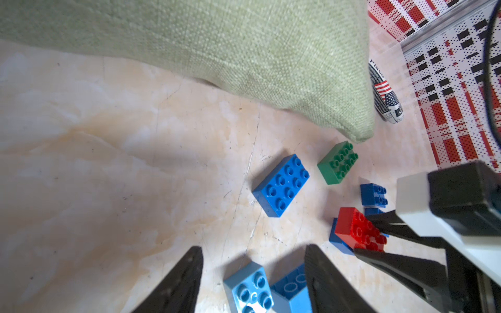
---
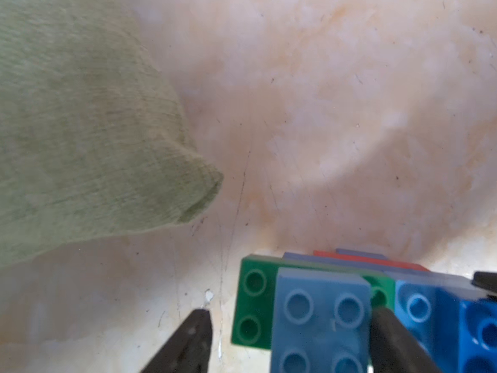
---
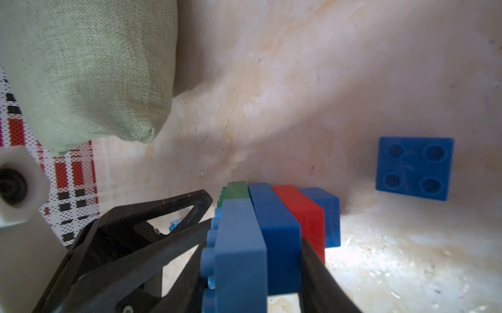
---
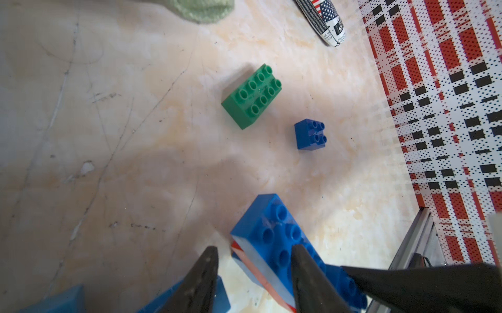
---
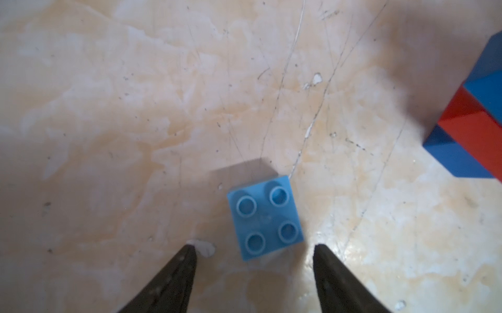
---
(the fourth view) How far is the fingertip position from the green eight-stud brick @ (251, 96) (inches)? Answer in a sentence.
Measured from the fingertips, the green eight-stud brick @ (251, 96) is 4.9 inches away.

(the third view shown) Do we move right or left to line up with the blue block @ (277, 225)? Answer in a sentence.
The lateral correction needed for the blue block @ (277, 225) is to the right.

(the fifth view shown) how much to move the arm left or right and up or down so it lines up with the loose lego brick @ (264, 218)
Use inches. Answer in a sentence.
The lateral and vertical move bringing the gripper in line with the loose lego brick @ (264, 218) is 0.2 inches to the right and 1.0 inches up.

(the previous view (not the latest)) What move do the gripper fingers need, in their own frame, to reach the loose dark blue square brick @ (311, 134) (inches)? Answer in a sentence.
To touch the loose dark blue square brick @ (311, 134), the robot must shift its gripper 2.8 inches to the right, 0.5 inches up and 5.4 inches forward.

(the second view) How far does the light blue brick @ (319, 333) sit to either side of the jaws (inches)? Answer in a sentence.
Lining my fingers up with the light blue brick @ (319, 333) takes a sideways move of 0.4 inches to the right.

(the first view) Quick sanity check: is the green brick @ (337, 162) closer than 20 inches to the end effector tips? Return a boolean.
true

